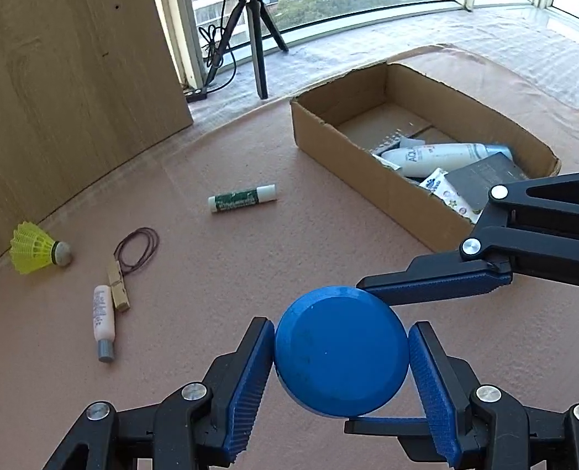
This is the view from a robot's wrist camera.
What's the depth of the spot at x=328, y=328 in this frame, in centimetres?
11.3 centimetres

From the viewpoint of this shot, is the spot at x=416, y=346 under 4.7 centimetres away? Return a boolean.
false

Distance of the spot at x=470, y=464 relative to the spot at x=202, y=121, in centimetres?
49.7 centimetres

